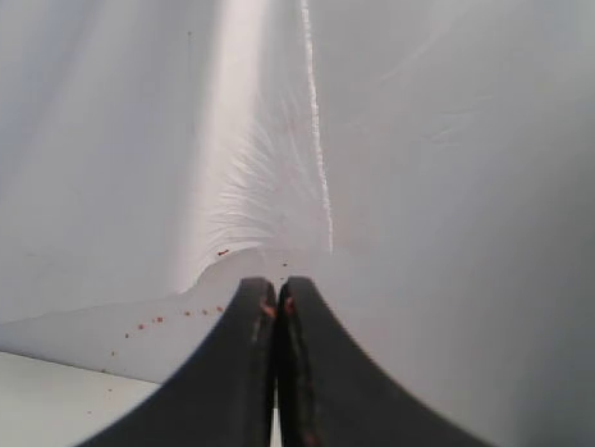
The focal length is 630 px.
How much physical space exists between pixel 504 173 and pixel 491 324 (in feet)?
0.611

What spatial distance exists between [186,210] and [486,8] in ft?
1.321

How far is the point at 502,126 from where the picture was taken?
702 millimetres

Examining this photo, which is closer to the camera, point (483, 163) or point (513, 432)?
point (483, 163)

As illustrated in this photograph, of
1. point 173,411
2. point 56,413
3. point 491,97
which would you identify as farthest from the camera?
point 56,413

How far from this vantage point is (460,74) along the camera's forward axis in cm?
68.9

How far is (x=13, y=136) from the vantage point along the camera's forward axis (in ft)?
2.534

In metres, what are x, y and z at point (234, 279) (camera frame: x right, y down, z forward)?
(-0.080, 0.071, 0.805)

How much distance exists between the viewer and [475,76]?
27.07 inches

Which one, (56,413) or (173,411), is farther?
(56,413)

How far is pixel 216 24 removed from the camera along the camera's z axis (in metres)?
0.675

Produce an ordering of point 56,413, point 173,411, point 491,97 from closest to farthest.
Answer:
1. point 173,411
2. point 491,97
3. point 56,413

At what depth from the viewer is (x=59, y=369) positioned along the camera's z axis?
86.2cm

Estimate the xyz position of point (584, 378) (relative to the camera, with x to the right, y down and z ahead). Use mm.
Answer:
(337, 181, 784)

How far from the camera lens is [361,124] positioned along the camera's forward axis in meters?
0.720

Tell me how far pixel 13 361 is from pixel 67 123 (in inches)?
13.44

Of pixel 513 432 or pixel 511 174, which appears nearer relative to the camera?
pixel 511 174

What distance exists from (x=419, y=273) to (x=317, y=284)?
123mm

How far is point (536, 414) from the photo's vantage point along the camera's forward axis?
0.808 metres

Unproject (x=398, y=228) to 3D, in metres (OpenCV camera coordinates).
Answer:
(0.119, 0.006, 0.756)

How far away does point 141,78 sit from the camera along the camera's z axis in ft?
2.362

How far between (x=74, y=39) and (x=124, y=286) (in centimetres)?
31.6

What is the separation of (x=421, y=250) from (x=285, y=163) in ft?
0.627
